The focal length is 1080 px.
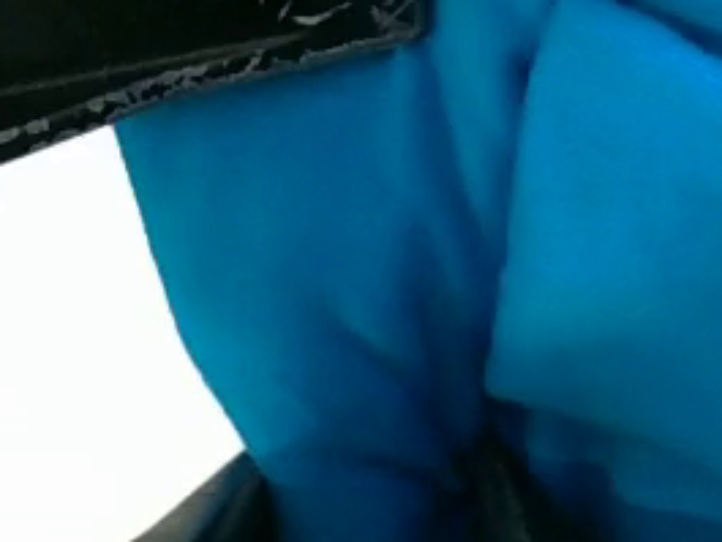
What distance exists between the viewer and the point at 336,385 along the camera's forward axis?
12.7 centimetres

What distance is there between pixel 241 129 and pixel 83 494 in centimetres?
20.8

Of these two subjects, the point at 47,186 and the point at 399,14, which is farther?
the point at 47,186

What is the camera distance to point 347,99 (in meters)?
0.13

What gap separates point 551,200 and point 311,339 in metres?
0.03

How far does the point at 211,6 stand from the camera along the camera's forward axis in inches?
4.72

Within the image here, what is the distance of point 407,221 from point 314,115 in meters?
0.02

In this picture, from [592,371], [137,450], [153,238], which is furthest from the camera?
[137,450]

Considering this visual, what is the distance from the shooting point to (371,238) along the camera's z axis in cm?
12.7

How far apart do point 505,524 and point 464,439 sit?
0.02 meters

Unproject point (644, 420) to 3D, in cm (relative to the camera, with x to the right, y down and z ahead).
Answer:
(2.9, 1.6, 10.9)

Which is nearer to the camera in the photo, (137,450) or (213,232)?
(213,232)

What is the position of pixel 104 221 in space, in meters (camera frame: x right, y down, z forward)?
(-0.061, -0.011, 0.262)

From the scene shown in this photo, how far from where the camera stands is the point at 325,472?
0.13 m

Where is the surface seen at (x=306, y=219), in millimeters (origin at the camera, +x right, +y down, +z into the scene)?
(-6, -6, 127)

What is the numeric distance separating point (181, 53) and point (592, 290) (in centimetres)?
5.2

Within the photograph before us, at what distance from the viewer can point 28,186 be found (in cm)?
30.5

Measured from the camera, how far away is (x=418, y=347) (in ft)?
0.42

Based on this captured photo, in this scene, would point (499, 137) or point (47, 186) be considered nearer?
point (499, 137)

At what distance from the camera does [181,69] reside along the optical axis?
0.402 ft

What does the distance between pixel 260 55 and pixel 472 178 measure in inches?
1.10

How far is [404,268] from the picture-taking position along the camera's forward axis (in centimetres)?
12.7

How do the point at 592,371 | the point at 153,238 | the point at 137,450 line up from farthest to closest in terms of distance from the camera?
1. the point at 137,450
2. the point at 153,238
3. the point at 592,371
